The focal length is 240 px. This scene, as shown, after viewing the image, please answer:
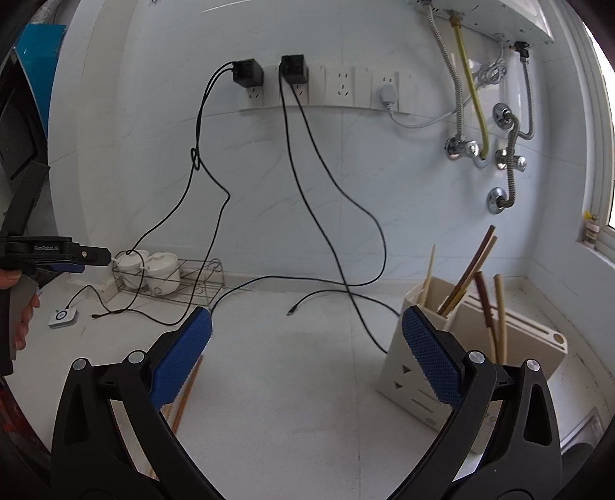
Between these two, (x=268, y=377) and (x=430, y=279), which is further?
(x=268, y=377)

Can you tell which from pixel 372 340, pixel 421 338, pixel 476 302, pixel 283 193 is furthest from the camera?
pixel 283 193

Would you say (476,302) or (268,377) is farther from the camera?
(268,377)

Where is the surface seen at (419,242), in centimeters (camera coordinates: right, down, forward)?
(24.8, -0.2, 47.3)

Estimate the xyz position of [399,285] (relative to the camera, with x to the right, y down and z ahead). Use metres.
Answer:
(0.216, 0.097, 0.507)

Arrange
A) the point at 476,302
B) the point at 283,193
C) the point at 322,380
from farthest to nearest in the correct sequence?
the point at 283,193 → the point at 322,380 → the point at 476,302

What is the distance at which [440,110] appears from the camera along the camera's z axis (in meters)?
0.36

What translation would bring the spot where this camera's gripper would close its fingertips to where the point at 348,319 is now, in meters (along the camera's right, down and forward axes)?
(0.084, 0.114, 0.314)

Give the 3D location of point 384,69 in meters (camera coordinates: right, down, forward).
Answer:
(0.150, -0.331, 0.341)

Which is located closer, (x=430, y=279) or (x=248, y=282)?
(x=430, y=279)

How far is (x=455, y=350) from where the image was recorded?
70 mm

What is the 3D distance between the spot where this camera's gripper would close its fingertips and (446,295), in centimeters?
21.7

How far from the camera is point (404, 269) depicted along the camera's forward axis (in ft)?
1.64

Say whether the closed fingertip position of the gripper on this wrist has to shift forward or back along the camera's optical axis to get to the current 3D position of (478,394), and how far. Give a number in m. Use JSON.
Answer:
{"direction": "back", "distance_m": 0.083}

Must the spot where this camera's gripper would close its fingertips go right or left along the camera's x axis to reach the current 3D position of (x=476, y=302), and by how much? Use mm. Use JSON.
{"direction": "right", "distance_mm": 189}

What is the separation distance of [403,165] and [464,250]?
0.836ft

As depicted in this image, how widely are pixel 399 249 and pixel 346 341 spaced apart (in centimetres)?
23.0

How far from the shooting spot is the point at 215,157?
17.51 inches

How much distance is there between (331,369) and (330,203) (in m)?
0.31

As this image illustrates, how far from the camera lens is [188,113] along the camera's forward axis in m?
0.41

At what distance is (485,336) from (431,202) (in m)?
0.32

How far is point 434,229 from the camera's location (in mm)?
459

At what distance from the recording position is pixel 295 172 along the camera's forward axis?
17.52 inches

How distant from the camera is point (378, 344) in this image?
374mm

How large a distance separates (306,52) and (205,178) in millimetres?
339

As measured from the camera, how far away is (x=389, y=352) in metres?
0.25

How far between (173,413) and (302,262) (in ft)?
1.29
